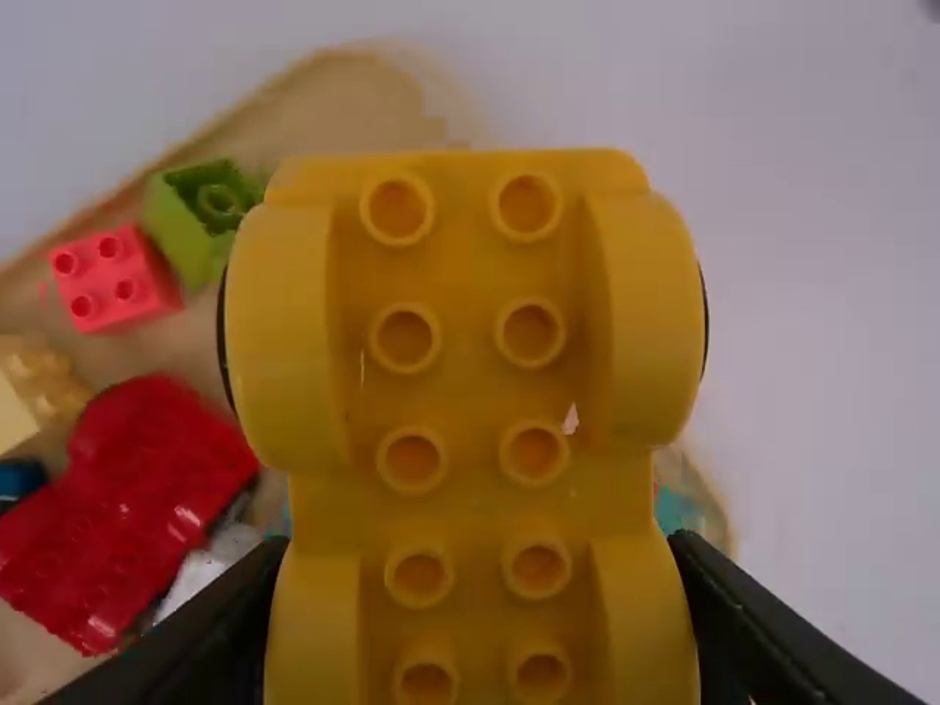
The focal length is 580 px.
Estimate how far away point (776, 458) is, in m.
0.24
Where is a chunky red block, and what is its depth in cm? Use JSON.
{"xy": [115, 282], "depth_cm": 20.4}
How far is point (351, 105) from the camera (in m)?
0.23
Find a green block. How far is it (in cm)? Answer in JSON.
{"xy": [197, 204], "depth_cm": 20.2}
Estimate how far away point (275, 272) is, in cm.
6.2
